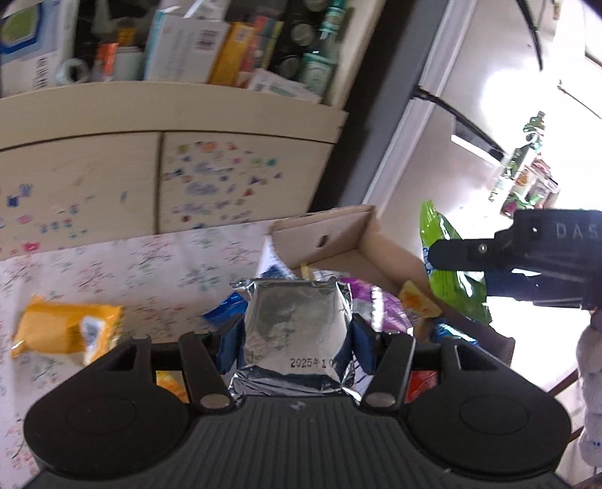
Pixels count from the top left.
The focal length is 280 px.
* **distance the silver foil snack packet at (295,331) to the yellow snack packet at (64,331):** 19.6 cm.
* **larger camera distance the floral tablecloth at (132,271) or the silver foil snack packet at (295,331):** The floral tablecloth.
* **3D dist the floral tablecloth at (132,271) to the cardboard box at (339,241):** 27.9 cm.
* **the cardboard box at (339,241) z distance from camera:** 39.4 cm.
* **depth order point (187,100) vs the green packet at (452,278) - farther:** Point (187,100).
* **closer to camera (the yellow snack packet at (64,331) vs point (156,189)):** The yellow snack packet at (64,331).
